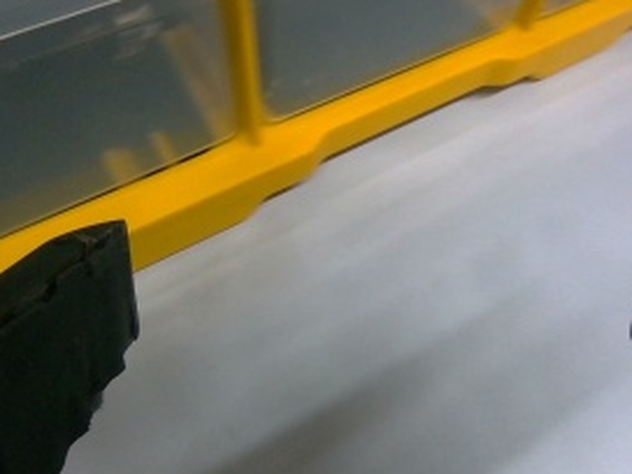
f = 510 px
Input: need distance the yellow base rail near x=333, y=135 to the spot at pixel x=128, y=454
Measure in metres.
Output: About 0.113 meters
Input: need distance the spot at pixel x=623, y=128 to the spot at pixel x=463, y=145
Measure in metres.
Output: About 0.072 meters
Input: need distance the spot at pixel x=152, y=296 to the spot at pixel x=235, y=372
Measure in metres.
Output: About 0.037 meters
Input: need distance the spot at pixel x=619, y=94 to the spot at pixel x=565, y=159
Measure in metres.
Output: About 0.051 meters
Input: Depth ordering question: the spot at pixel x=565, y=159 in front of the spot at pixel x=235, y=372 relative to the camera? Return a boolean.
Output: False
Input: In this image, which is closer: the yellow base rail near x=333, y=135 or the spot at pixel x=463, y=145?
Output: The yellow base rail near x=333, y=135
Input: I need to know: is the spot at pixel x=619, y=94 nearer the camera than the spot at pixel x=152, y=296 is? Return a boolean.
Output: False
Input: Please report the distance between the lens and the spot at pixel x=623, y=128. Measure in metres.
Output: About 0.205 meters
